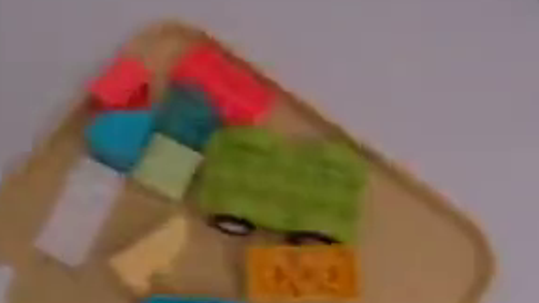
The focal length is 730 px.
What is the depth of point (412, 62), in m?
0.48
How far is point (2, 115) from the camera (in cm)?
46.5
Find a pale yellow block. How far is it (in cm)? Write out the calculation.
Pixel: (146, 259)
Opposite edges: (122, 280), (186, 237)
Size in pixels = sqrt((186 - 122)^2 + (280 - 237)^2) = 77 px
True size ≈ 4.3 cm
Depth = focal length * true size / size in pixels = 730 * 4.3 / 77 = 40.8 cm
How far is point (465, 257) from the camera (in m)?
0.45
